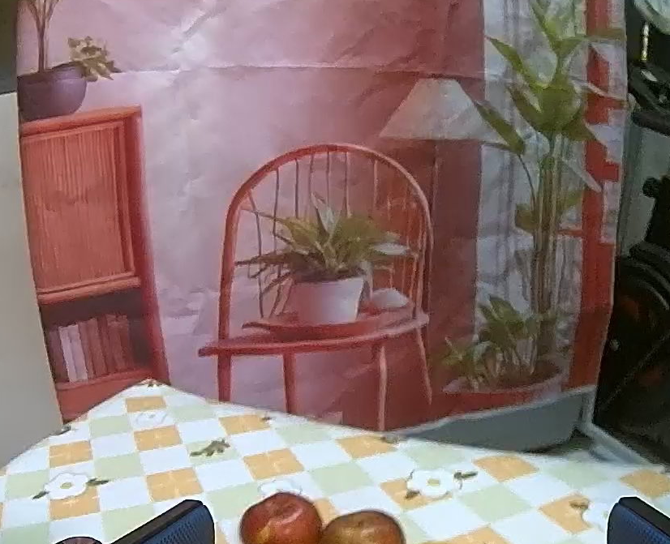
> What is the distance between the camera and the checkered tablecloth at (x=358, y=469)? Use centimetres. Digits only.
61.5
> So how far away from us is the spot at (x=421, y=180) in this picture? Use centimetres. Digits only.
114.9
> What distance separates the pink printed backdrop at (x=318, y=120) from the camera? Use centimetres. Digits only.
105.8
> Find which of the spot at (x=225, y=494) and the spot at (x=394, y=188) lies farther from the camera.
spot at (x=394, y=188)
